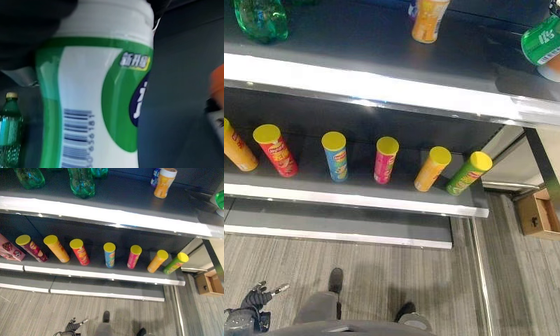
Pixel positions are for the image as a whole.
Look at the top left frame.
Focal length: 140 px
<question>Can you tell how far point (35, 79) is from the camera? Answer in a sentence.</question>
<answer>The camera is separated from point (35, 79) by 82 mm.</answer>
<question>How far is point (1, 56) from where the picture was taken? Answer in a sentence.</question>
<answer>Measured from the camera, point (1, 56) is 57 mm away.</answer>
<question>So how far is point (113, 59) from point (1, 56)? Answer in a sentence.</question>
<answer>The straight-line distance between point (113, 59) and point (1, 56) is 46 mm.</answer>
